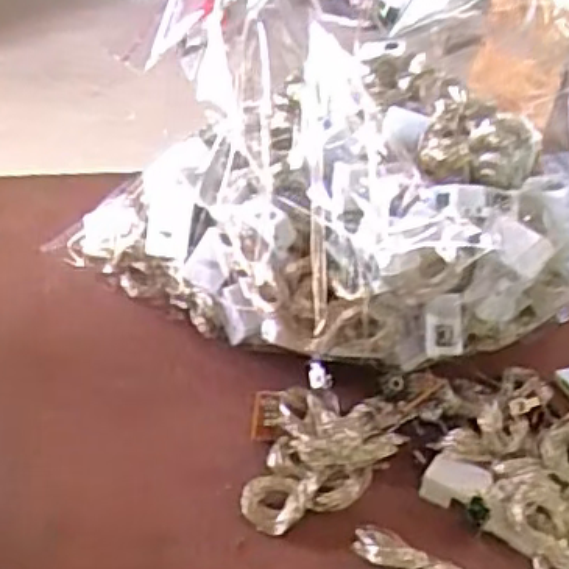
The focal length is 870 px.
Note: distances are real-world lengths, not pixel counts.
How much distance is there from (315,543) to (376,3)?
0.934 feet

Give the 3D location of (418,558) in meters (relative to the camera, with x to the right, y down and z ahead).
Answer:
(0.049, 0.100, 0.314)

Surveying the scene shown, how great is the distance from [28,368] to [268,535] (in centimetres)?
13.9

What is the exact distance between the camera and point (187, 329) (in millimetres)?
417

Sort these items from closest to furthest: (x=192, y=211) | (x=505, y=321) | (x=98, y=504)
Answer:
1. (x=98, y=504)
2. (x=505, y=321)
3. (x=192, y=211)

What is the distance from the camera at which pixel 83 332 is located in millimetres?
415

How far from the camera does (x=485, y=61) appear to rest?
16.64 inches

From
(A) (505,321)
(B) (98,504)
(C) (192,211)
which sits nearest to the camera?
(B) (98,504)

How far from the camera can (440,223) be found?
14.25 inches

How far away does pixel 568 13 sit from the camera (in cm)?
36.6

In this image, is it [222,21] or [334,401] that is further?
[334,401]

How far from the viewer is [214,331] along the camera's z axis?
0.407m

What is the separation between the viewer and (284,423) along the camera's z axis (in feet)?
1.215

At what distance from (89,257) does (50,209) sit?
0.213ft

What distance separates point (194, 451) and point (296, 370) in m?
0.064

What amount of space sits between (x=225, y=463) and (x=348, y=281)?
3.56 inches

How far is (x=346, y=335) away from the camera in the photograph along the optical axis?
365mm

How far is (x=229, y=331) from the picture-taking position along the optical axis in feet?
1.312

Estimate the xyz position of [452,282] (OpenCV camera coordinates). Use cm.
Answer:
(6.6, 0.0, 34.2)

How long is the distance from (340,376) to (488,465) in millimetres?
78

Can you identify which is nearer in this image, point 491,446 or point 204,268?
point 491,446

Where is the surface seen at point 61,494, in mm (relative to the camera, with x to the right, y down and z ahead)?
(-87, 82, 336)

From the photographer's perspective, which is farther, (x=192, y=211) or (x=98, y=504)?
(x=192, y=211)
